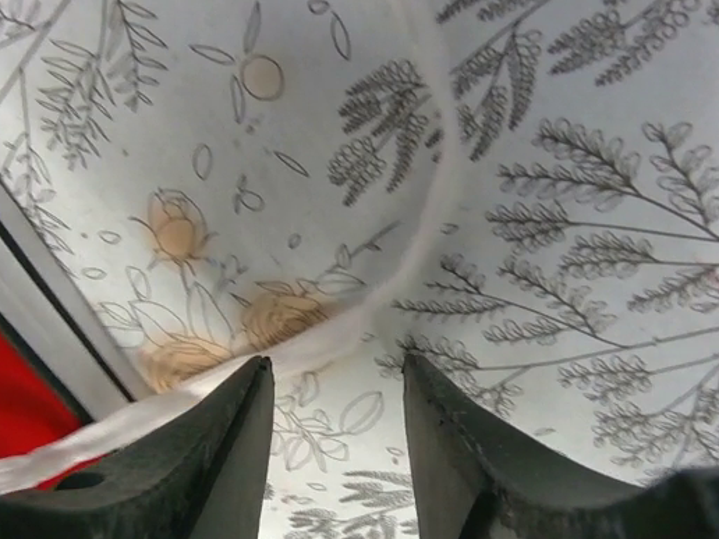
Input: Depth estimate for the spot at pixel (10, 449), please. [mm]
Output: 155 millimeters
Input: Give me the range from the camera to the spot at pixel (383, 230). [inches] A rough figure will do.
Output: 5 inches
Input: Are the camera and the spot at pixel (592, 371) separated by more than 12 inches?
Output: Nope
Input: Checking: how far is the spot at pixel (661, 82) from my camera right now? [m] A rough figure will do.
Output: 0.10 meters
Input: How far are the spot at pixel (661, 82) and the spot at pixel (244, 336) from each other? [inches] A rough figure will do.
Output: 4 inches
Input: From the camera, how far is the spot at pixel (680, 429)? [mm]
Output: 139 millimeters
